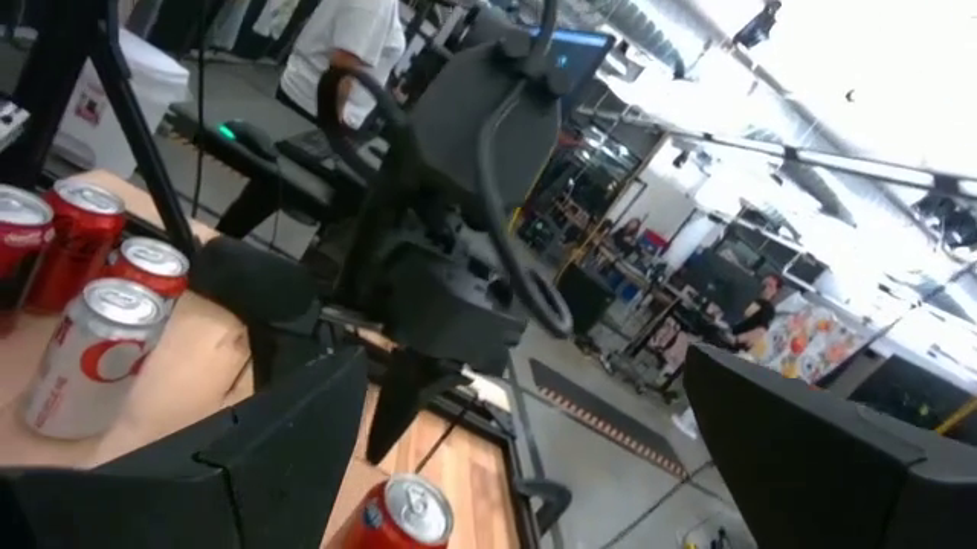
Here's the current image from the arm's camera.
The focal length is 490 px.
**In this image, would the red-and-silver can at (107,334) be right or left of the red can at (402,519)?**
left

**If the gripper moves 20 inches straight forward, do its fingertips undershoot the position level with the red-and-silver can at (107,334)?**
No.

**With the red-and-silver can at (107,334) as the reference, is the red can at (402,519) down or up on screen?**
down

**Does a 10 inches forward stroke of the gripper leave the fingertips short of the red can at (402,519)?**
No.

